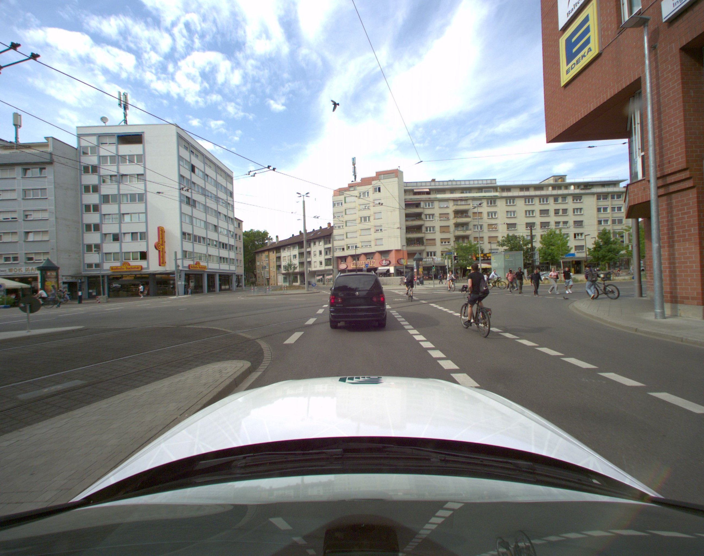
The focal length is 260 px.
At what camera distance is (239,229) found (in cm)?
5943

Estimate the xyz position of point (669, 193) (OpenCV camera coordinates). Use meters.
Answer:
(9.27, -2.43, 7.82)

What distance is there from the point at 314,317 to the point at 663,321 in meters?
10.7

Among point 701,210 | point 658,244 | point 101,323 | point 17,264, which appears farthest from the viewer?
point 17,264

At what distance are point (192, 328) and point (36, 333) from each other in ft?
16.7

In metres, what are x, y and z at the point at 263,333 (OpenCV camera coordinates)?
(-2.77, 1.65, 7.78)

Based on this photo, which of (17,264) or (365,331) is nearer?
(365,331)

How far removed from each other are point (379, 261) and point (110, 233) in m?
45.2

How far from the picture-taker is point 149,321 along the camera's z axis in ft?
37.7

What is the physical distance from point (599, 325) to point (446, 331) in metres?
4.53

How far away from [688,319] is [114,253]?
5441cm

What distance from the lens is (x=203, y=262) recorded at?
145 ft

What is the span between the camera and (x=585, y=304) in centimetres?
1093

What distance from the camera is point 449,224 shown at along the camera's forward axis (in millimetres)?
58547

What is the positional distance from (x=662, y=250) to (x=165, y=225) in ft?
159

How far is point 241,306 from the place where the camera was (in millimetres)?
16642

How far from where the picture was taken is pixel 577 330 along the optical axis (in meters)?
7.07

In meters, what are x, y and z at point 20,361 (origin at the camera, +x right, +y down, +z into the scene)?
(-7.31, 1.82, 5.72)

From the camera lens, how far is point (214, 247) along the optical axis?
158 ft

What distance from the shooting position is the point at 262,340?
6892 mm

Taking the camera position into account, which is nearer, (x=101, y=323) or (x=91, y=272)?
(x=101, y=323)

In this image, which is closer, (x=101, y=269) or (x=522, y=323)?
(x=522, y=323)

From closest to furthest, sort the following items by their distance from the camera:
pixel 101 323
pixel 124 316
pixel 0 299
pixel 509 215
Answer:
1. pixel 101 323
2. pixel 124 316
3. pixel 0 299
4. pixel 509 215
